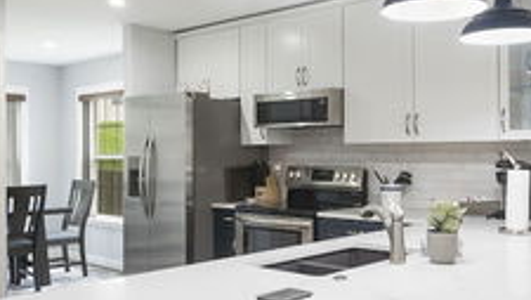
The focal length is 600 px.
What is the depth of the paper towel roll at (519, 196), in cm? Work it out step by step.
Opposite edges: (518, 167), (517, 233)
Real span ≈ 33.0 cm
Apparent span = √((518 − 517)² + (233 − 167)²) = 66 px
Depth = focal length × real span / apparent span = 600 × 33.0 / 66 = 300.0 cm
